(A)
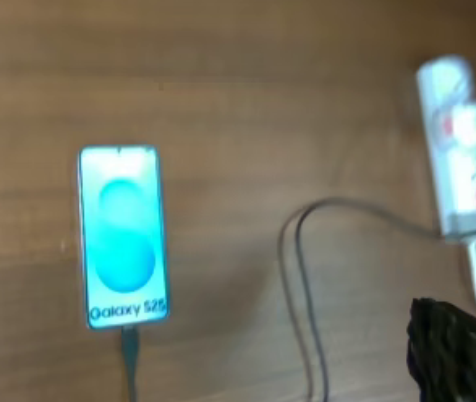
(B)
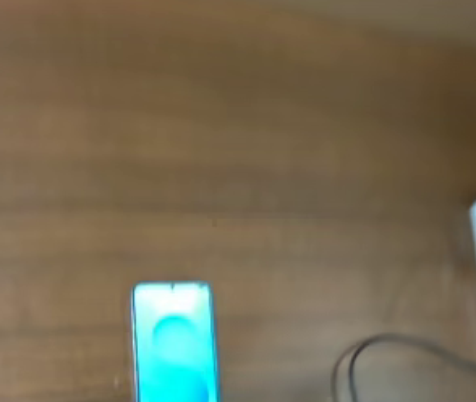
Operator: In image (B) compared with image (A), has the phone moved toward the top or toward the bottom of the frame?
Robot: toward the bottom
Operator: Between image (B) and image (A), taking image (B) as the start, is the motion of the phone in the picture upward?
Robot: yes
